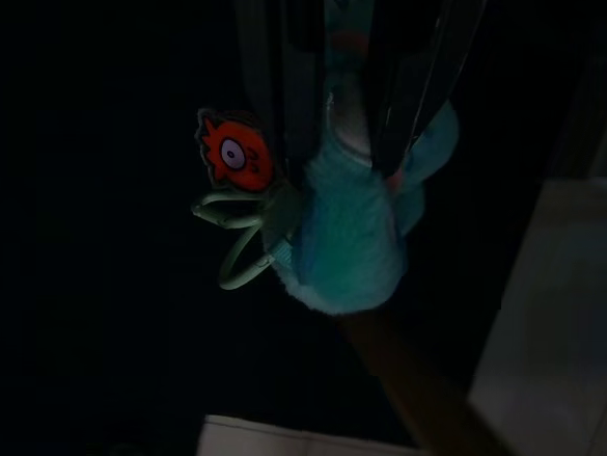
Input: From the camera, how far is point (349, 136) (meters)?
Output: Roughly 0.088 m from the viewpoint.
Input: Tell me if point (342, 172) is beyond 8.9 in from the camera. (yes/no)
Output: No.
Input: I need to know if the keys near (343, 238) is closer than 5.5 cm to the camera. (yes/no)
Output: No.
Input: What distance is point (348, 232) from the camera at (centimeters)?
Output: 9.7 cm or so.
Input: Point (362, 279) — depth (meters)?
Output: 0.104 m, roughly.
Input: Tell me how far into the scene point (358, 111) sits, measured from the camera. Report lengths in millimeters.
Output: That's 86 mm.
